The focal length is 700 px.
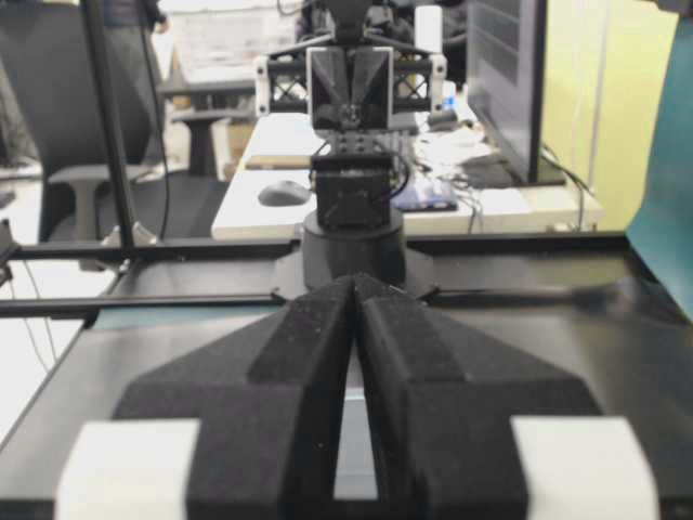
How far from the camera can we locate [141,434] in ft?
0.26

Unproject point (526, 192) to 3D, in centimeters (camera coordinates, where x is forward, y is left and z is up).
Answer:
(120.0, -31.5, 13.3)

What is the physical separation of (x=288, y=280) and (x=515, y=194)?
0.53m

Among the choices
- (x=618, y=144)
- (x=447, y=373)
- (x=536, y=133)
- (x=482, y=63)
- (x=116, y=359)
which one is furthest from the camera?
(x=618, y=144)

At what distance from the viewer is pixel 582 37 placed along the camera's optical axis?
2.18m

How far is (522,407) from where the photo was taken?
0.263 feet

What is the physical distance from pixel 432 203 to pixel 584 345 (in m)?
0.48

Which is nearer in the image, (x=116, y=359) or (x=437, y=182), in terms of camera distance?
(x=116, y=359)

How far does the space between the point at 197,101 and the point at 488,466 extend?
200.9 cm

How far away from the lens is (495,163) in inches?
51.66

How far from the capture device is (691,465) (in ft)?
1.90

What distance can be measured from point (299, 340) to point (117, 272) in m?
0.87

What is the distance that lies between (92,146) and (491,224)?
3.444 ft

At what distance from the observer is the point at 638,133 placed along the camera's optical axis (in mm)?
2050

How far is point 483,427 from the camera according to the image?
0.259ft

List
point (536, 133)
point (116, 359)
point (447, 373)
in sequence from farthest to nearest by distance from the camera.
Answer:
point (536, 133), point (116, 359), point (447, 373)

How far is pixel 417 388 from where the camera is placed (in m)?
0.08

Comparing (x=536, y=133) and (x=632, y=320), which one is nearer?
(x=632, y=320)

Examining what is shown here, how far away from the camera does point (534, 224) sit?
3.741 feet

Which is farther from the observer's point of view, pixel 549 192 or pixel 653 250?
pixel 549 192

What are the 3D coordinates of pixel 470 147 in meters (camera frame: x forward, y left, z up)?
(1.384, -0.252, 0.240)

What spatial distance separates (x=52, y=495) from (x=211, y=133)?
1449 millimetres

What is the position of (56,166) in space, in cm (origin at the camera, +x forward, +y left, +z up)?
(168.4, 68.3, 24.9)
